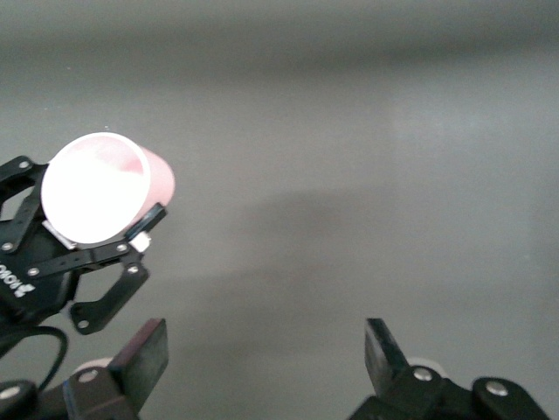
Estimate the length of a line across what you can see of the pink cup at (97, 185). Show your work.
Actual span ≈ 8.8 cm
Edge pixels: (46, 216), (153, 153)
Span in pixels = sqrt((153 - 46)^2 + (216 - 153)^2) = 124 px
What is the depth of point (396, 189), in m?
0.525
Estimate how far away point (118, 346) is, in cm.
56.5
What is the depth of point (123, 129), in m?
0.536
